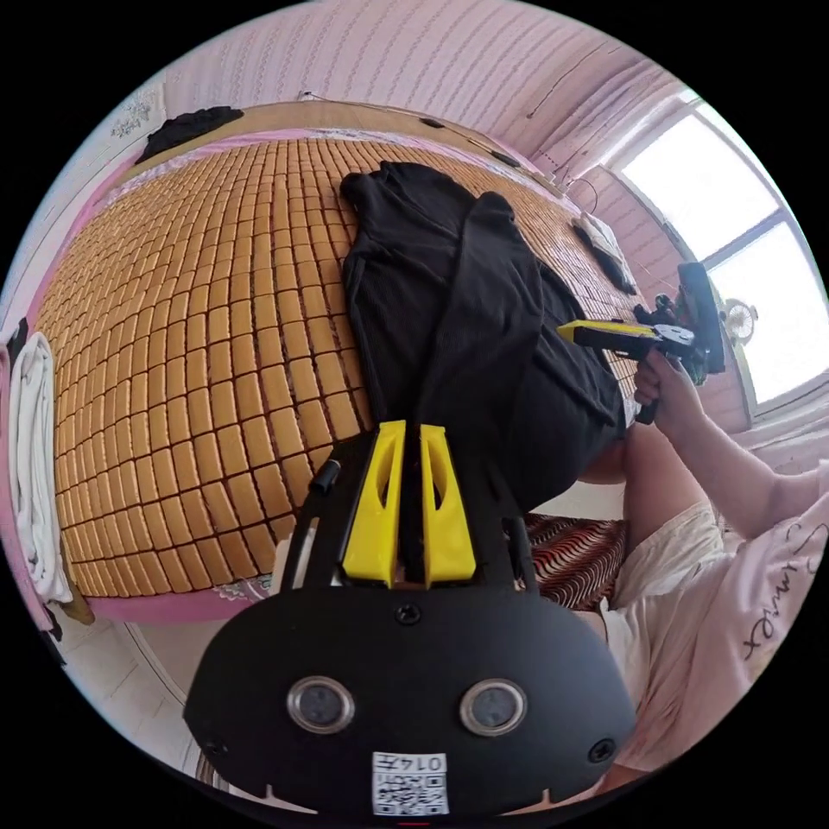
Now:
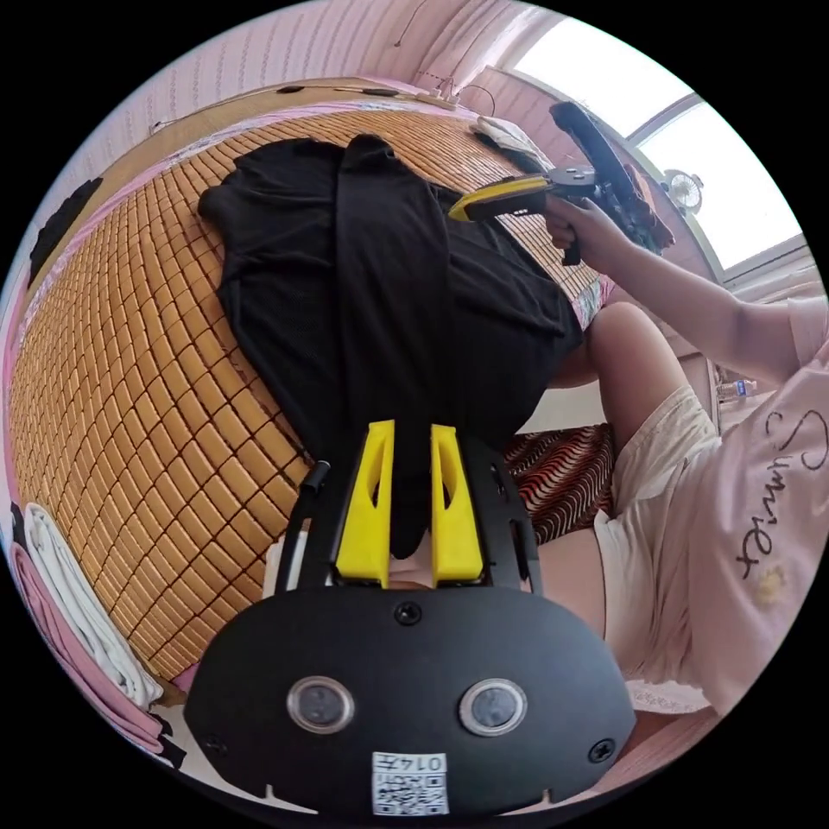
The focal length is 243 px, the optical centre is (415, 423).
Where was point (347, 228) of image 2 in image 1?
[467, 265]
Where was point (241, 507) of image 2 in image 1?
[275, 460]
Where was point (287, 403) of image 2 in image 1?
[373, 384]
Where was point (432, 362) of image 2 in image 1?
[506, 405]
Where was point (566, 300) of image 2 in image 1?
[620, 397]
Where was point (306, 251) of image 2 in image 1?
[429, 267]
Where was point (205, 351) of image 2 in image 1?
[308, 303]
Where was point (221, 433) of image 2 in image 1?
[290, 380]
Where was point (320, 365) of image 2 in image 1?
[413, 365]
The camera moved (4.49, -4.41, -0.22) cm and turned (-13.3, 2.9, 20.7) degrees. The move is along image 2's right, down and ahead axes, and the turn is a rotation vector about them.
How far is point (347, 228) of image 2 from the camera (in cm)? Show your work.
Match in image 1: (467, 265)
Lens distortion: too large to triangulate
Depth by eye ≈ 21.8 cm
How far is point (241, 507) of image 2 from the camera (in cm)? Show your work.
Match in image 1: (275, 460)
Lens distortion: too large to triangulate
Depth by eye ≈ 17.1 cm
